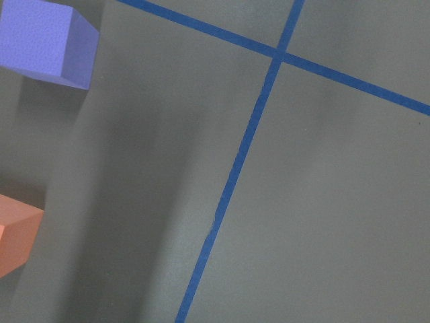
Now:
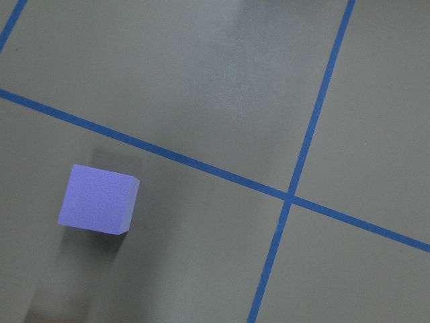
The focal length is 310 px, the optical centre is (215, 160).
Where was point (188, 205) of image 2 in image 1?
[156, 62]
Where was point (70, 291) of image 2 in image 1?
[31, 153]
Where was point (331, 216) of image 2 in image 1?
[331, 78]
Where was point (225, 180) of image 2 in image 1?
[200, 32]
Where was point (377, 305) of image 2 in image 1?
[382, 185]
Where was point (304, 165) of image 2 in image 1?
[301, 14]
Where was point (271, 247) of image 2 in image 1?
[254, 113]
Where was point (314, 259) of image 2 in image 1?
[306, 129]
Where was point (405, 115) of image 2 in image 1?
out of view
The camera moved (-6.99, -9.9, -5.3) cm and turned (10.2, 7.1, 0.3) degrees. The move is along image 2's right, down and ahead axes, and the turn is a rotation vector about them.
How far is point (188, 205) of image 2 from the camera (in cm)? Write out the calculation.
In image 1: (156, 62)
Lens distortion: small
Without the rotation = (156, 62) rotated by (-10.2, -7.1, -0.3) degrees = (118, 118)
Shift in y = 118 - 205 = -87 px
Pixels from centre = 118 - 160 = -42 px
Depth = (focal length * move down - pixels from centre * move ahead) / shift = (310 * (-9.9) - (-42) * (-5.3)) / (-87) = (-3069 - 222.6) / (-87) = -3291.6 / (-87) = 37.8 cm
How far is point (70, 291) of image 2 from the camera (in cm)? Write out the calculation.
In image 1: (31, 153)
Lens distortion: small
Without the rotation = (31, 153) rotated by (-10.2, -7.1, -0.3) degrees = (-28, 212)
Shift in x = -28 - 70 = -98 px
Pixels from centre = -28 - 215 = -243 px
Depth = (focal length * move right - pixels from centre * move ahead) / shift = (310 * (-6.99) - (-243) * (-5.3)) / (-98) = (-2166.9 - 1287.9) / (-98) = -3454.8 / (-98) = 35.3 cm
